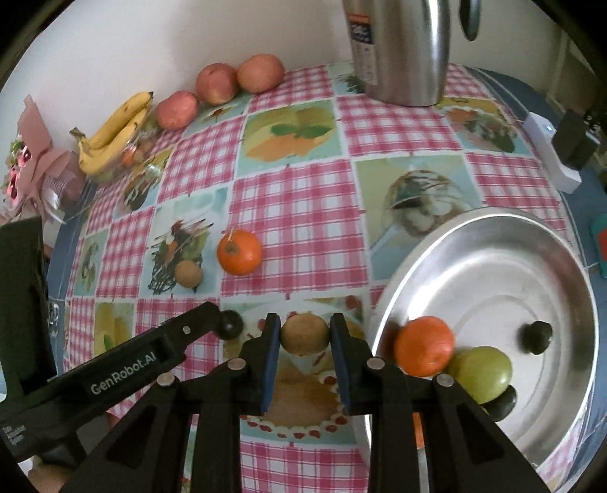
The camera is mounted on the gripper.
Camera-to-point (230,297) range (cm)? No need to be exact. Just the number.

19

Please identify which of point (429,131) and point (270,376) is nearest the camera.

point (270,376)

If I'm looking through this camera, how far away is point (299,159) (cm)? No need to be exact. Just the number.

22

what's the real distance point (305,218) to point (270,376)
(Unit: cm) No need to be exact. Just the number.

14

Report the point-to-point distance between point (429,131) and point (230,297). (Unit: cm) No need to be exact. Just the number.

26

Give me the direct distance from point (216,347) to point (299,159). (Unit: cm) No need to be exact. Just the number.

19

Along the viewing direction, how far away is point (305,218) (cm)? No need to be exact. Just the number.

19

